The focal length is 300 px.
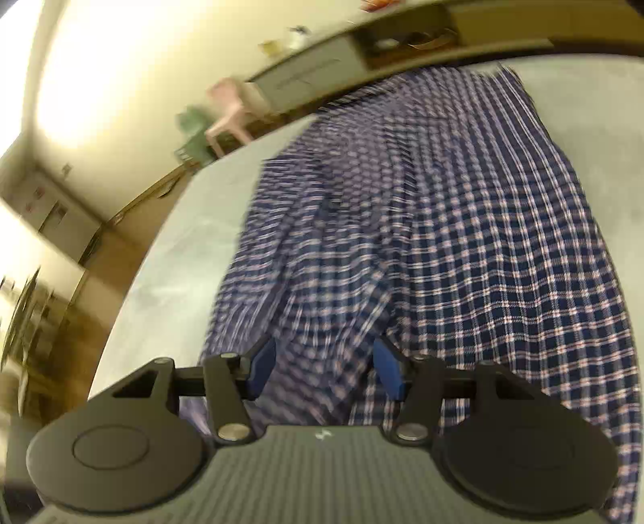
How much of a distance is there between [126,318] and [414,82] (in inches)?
21.91

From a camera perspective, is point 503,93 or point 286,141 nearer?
point 503,93

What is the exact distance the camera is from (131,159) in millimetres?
2607

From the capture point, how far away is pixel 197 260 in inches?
15.02

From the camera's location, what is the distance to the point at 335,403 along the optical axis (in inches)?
5.73

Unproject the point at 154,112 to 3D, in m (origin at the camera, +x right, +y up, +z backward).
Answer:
(-1.488, 1.451, -2.026)

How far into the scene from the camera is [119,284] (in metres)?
2.11

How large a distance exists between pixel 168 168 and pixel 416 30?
102.23 inches

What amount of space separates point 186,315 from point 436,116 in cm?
35.4

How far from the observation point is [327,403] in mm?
146

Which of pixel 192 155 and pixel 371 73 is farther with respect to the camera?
pixel 192 155

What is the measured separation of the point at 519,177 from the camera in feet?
0.60

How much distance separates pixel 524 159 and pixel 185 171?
2.94m

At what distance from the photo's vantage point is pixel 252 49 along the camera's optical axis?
1.47 metres

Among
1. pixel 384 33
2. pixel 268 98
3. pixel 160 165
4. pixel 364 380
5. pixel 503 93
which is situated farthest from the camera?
pixel 160 165

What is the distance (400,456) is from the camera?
5.0 cm

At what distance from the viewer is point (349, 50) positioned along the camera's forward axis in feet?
3.69

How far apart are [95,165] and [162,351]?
3954mm

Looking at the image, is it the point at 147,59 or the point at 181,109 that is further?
the point at 181,109

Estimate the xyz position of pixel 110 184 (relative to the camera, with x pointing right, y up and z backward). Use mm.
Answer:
(-2822, 1239, -3086)

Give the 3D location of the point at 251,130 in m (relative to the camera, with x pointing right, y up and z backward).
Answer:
(-0.550, 1.105, -2.003)

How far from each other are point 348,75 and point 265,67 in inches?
17.89

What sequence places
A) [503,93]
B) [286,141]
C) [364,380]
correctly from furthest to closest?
1. [286,141]
2. [503,93]
3. [364,380]
